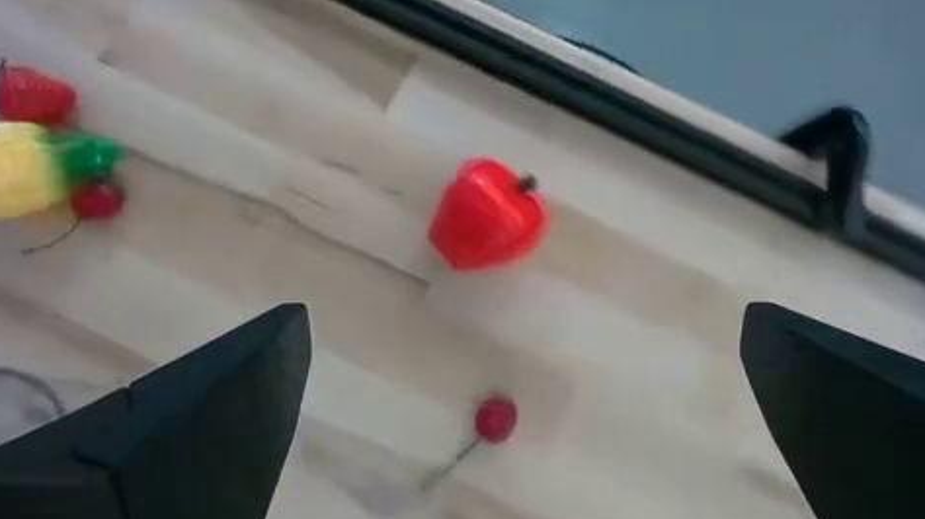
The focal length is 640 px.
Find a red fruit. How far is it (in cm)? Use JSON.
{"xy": [488, 215], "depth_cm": 31.7}
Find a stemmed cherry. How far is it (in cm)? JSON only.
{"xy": [490, 420], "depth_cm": 32.7}
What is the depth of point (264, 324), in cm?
9.4
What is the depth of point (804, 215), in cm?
37.0
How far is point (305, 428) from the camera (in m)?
0.333
